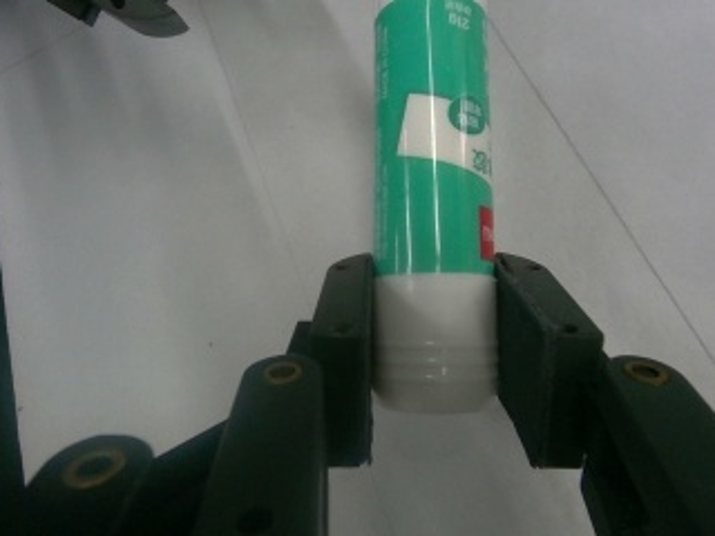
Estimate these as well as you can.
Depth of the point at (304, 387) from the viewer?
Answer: 6.7 centimeters.
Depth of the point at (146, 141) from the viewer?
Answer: 18.6 centimeters.
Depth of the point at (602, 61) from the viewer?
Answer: 14.3 centimeters.
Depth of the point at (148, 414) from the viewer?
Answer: 15.5 centimeters.
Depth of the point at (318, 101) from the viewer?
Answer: 16.9 centimeters.
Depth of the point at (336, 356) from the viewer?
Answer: 7.3 centimeters.
